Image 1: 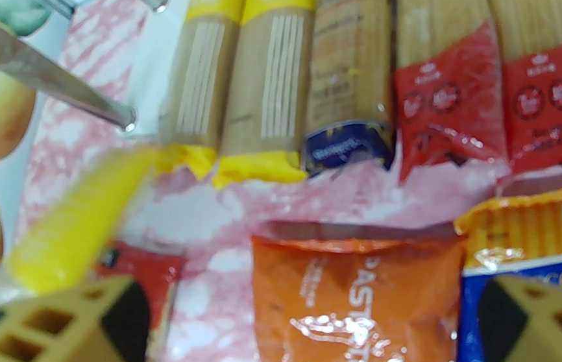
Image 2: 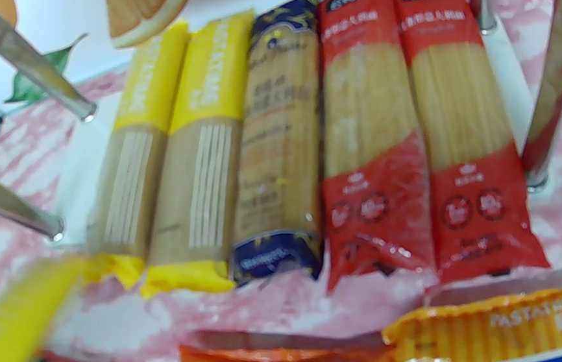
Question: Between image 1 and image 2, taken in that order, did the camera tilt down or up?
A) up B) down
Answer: A

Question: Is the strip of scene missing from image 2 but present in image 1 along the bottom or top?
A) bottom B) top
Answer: A

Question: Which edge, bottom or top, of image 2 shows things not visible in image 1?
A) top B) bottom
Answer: A

